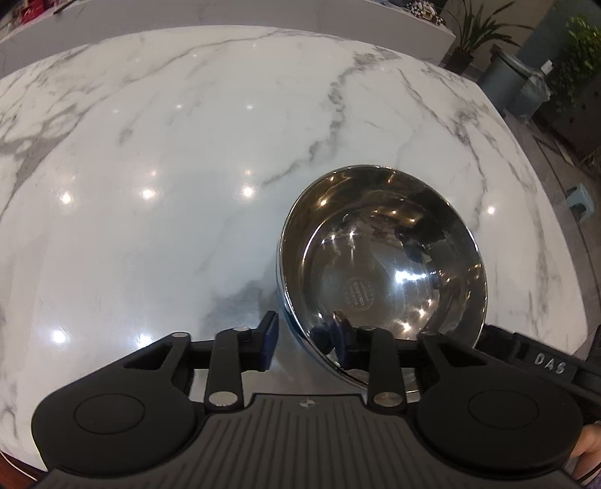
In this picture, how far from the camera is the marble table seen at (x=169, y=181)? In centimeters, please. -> 20.0 cm
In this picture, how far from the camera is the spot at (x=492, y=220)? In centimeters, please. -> 27.5 cm
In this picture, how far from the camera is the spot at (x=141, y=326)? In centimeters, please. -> 15.5 cm
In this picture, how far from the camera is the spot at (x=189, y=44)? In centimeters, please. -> 28.5 cm
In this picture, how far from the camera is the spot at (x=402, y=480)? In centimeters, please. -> 3.5 cm
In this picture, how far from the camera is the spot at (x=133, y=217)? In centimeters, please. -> 18.1 cm
